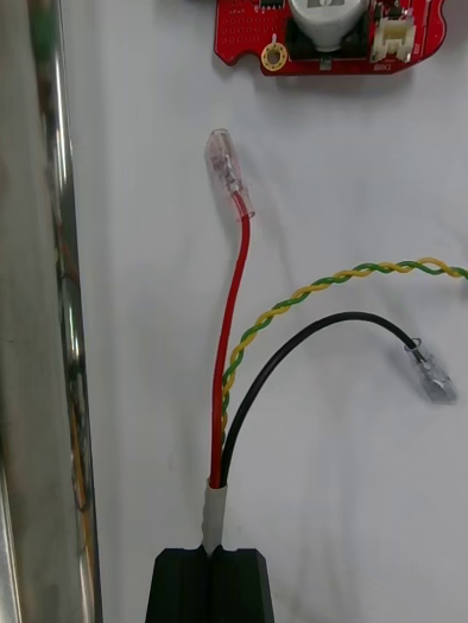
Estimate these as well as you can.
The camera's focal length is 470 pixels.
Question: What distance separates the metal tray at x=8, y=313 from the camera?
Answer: 112 mm, roughly.

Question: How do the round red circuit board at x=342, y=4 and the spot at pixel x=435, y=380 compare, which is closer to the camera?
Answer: The nearer one is the round red circuit board at x=342, y=4.

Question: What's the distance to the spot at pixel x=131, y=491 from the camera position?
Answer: It's roughly 142 mm from the lens.

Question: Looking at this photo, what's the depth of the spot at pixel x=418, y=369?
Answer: The spot at pixel x=418, y=369 sits about 130 mm away.

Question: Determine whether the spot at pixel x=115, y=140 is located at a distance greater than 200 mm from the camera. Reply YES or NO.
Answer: NO

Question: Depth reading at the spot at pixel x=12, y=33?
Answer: The camera is 108 mm from the spot at pixel x=12, y=33.

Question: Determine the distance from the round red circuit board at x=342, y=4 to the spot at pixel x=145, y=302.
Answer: Just about 82 mm.

